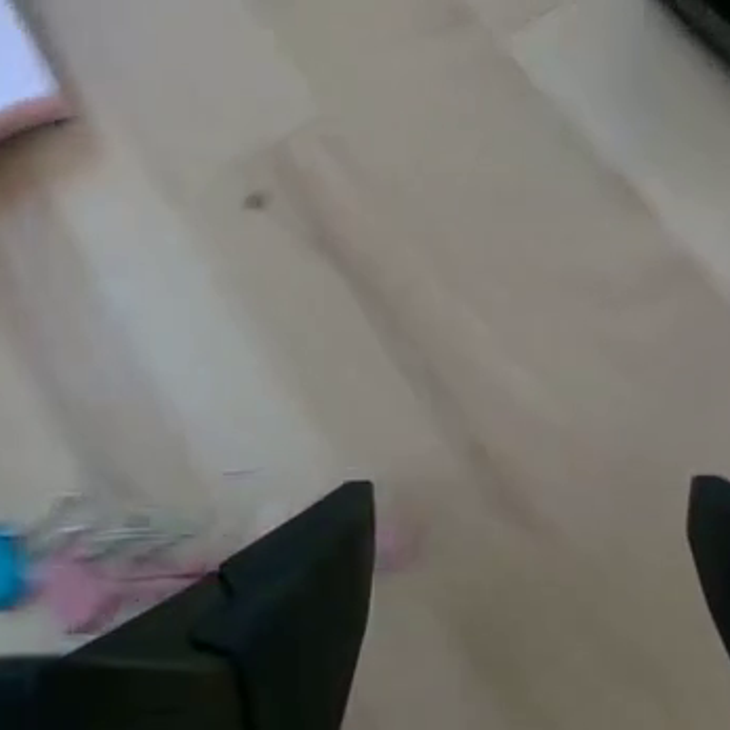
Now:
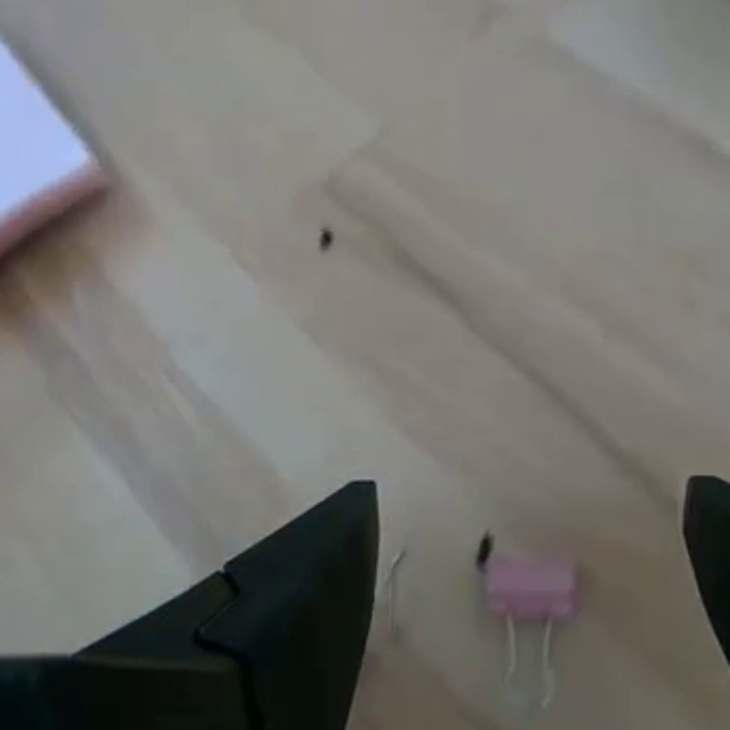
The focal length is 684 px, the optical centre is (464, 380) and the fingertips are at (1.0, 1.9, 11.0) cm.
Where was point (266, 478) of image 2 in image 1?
[162, 416]
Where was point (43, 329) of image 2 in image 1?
out of view
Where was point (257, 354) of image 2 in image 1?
[173, 297]
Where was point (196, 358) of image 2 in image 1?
[120, 290]
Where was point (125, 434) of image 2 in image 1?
[44, 349]
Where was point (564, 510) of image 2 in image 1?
[412, 479]
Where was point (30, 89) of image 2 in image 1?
[7, 13]
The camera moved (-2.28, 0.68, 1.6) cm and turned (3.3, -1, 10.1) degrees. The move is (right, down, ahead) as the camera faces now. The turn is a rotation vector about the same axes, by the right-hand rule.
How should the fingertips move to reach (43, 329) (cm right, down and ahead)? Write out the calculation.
In image 1: out of view, so can't triangulate
Depth by eye ≈ 15.1 cm
Right of the camera = (x − centre x) × depth ÷ focal length = (43 − 464) × 15.1 ÷ 684 = -9.3 cm
Down from the camera = (y − centre y) × depth ÷ focal length = (329 − 380) × 15.1 ÷ 684 = -1.1 cm
Offset = (right, down, depth) − fingertips = (-9.3, -1.1, 15.1) − (1.0, 1.9, 11.0) = (-10.3, -3.0, 4.1) cm
Would closing now pinch that exact spot? no
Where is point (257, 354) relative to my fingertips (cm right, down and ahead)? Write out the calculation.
In image 1: (173, 297)
Lens distortion: small
Corrected for the turn = (173, 297) rotated by (-3.3, 1, -10.1) degrees = (181, 388)
Parallax in x = 181 − 257 = -76 px
Pixels from centre = 181 − 464 = -283 px
Depth = (focal length × move right − pixels from centre × move ahead) ÷ parallax = (684 × (-2.28) − (-283) × 1.6) ÷ (-76) = (-1559.52 − (-452.8)) ÷ (-76) = -1106.72 ÷ (-76) = 14.6 cm
Right of the camera = (x − centre x) × depth ÷ focal length = (257 − 464) × 14.6 ÷ 684 = -4.4 cm
Down from the camera = (y − centre y) × depth ÷ focal length = (354 − 380) × 14.6 ÷ 684 = -0.6 cm
Offset = (right, down, depth) − fingertips = (-4.4, -0.6, 14.6) − (1.0, 1.9, 11.0) = (-5.4, -2.5, 3.6) cm
Would closing now pinch that exact spot? no
